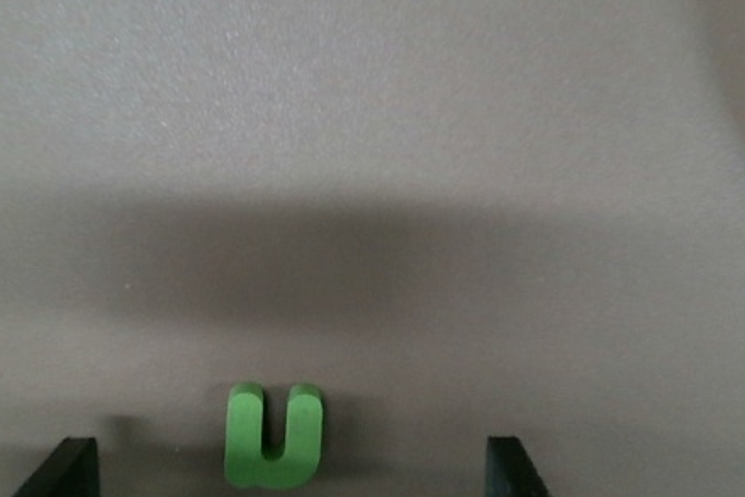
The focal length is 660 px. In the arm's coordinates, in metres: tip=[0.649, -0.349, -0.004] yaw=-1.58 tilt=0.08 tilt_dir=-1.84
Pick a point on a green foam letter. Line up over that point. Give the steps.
Green foam letter: at (285, 465)
Where the gripper would land: (293, 449)
Offset right in the picture ~ -0.002 m
Offset up in the picture ~ -0.003 m
Picture right, in the arm's axes = (cos(yaw), sin(yaw)) = (cos(-1.58), sin(-1.58)) = (-0.009, -1.000)
Picture up, in the arm's axes = (-sin(yaw), cos(yaw)) = (1.000, -0.009)
Move = offset right * picture right + offset up * picture up = -0.002 * (-0.009, -1.000) + (-0.003) * (1.000, -0.009) = (-0.003, 0.002) m
Goal = tip + move = (0.649, -0.349) + (-0.003, 0.002) = (0.646, -0.347) m
Length of the move = sqrt((-0.003)**2 + 0.002**2) = 0.004 m
Lined up to begin with (within 0.02 m)? 0.004 < 0.02, so yes
